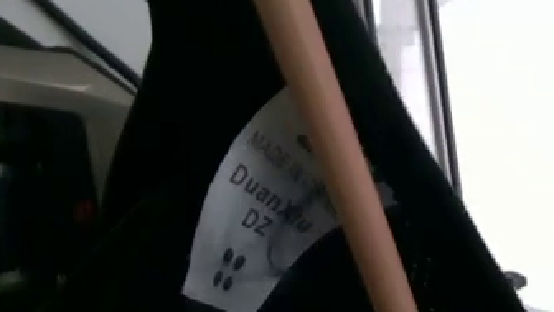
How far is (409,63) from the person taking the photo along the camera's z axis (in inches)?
44.17

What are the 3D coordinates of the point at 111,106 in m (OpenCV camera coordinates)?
(-0.236, -0.069, 0.819)

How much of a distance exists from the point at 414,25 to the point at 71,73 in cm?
67.4

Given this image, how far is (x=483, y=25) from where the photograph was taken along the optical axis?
1.15 meters

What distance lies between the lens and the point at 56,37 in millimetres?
1026

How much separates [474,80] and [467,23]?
0.400 ft

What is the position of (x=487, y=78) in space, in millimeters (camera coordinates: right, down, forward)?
(460, -169, 1137)

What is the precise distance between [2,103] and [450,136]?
80.7 centimetres

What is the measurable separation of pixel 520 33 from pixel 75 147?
0.93m

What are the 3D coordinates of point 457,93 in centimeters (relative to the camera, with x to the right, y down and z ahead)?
(38.9, -13.5, 112.5)

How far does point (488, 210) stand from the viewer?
1.11 m

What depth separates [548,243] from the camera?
3.664ft

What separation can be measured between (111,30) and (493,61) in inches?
30.67

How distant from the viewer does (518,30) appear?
1157mm

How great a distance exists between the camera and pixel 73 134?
841 mm

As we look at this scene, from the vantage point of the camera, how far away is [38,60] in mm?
841

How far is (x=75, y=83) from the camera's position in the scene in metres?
0.83
